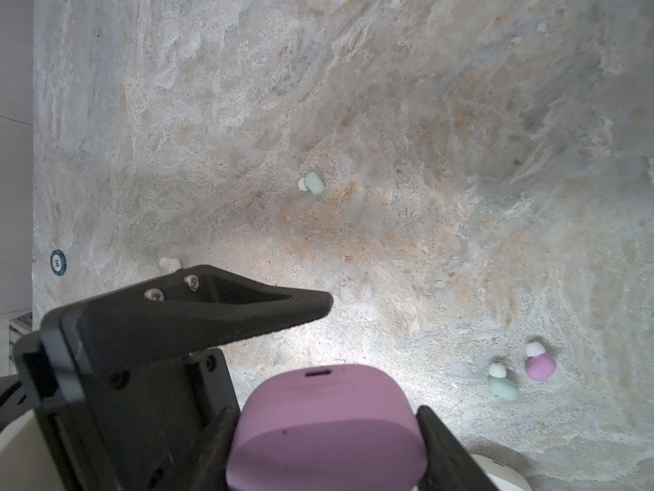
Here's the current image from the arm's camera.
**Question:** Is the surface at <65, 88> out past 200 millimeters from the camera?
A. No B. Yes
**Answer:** B

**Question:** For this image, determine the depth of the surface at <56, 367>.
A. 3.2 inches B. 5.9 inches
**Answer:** A

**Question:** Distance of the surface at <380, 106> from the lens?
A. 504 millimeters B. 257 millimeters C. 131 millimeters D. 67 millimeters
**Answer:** B

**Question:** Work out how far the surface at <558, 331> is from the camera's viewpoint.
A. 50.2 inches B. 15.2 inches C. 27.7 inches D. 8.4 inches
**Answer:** D

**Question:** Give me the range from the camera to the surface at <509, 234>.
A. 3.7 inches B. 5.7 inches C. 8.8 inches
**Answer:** C

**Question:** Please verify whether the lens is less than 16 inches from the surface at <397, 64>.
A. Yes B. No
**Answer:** A

